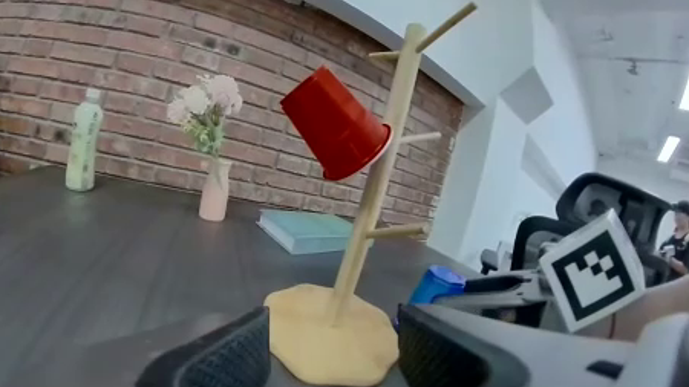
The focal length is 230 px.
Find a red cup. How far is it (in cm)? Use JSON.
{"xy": [345, 136], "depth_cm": 16.8}
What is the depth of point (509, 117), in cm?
97.0
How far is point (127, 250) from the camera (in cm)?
25.4
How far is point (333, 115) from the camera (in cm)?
16.4
